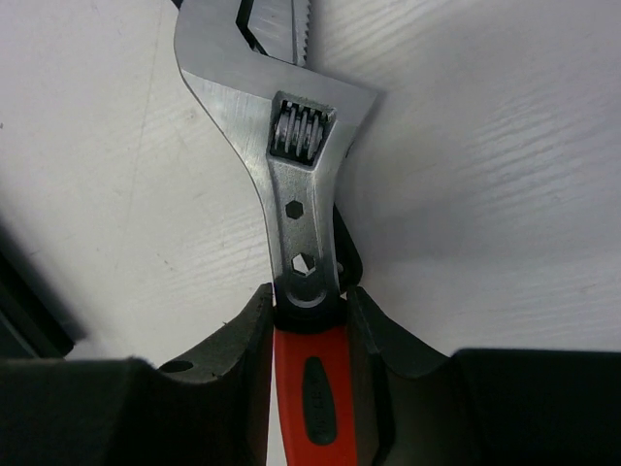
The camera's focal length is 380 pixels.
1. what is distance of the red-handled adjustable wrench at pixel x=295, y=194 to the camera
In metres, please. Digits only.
0.128
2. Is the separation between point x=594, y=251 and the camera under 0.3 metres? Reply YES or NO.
YES
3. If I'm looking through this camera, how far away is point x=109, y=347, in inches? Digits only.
9.7
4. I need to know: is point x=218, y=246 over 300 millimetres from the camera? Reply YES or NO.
NO
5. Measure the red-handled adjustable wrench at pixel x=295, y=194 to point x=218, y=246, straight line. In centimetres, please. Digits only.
7.1
